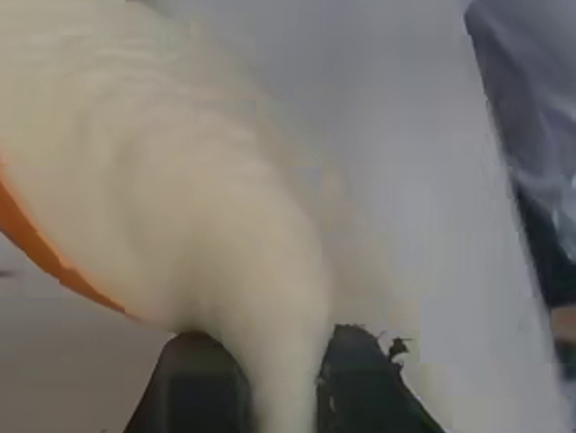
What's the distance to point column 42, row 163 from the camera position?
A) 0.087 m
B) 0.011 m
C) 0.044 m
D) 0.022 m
A

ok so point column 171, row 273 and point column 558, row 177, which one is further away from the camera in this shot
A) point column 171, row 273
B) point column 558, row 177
B

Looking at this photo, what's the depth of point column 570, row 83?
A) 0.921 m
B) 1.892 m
A

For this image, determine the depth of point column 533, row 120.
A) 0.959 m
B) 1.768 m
A

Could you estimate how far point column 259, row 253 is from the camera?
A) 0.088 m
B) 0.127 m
A

